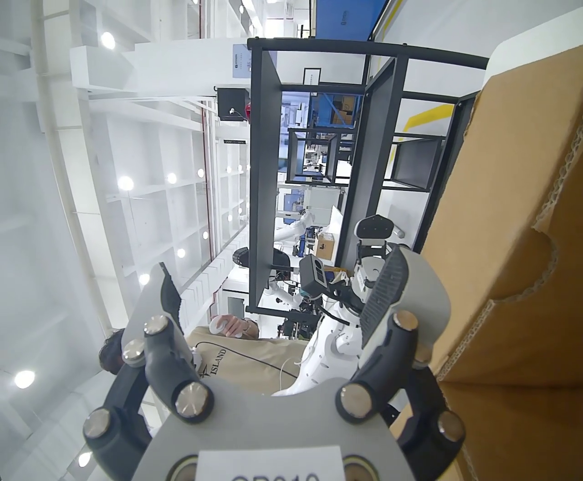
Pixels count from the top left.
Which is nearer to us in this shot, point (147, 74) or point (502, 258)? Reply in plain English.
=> Point (502, 258) is nearer.
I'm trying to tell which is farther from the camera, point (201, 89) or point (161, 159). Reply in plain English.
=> Looks like point (161, 159).
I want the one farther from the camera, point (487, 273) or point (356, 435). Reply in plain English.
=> Point (487, 273) is the more distant one.
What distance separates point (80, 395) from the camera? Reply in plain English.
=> About 3.18 metres.
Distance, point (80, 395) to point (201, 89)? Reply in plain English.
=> About 4.90 metres.
